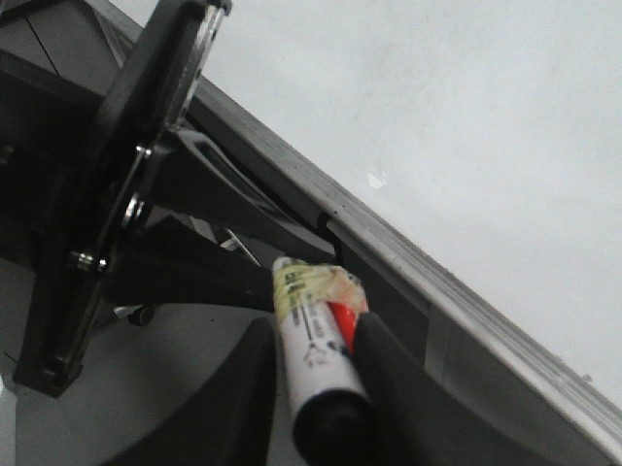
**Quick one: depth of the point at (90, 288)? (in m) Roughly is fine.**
Looks like 0.16 m.

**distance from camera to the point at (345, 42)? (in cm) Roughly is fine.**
Somewhere near 33 cm.

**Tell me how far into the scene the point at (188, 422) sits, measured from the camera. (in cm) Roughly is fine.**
7 cm.

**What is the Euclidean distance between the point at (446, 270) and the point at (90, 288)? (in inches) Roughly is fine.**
Approximately 7 in.

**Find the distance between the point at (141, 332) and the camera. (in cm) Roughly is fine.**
Depth: 129 cm.

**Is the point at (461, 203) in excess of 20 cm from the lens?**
Yes

